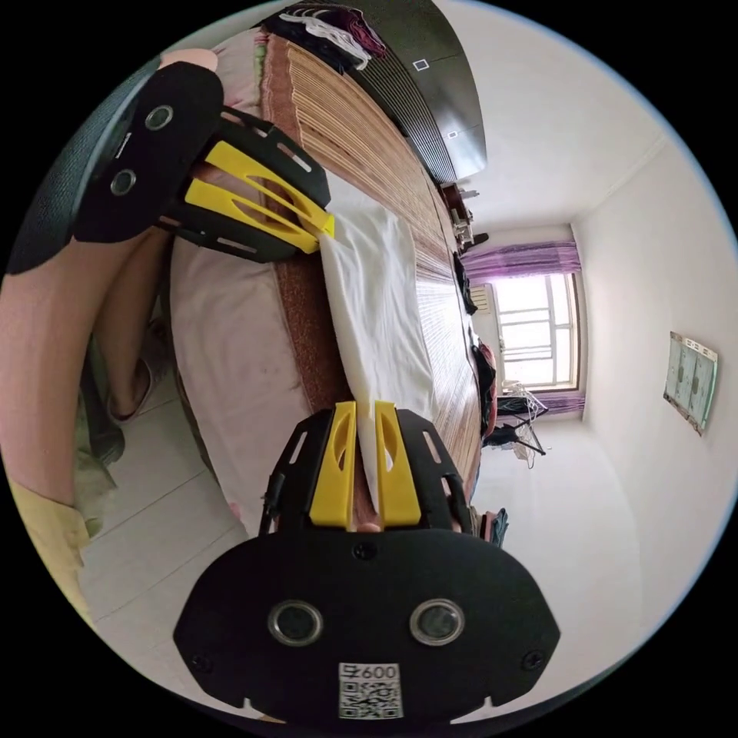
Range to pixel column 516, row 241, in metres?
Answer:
3.28 m
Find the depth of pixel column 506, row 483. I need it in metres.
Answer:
2.83 m
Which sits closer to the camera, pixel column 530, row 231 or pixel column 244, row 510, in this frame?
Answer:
pixel column 244, row 510
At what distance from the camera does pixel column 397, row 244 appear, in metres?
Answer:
0.40 m
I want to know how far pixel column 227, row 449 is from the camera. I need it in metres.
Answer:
0.23 m
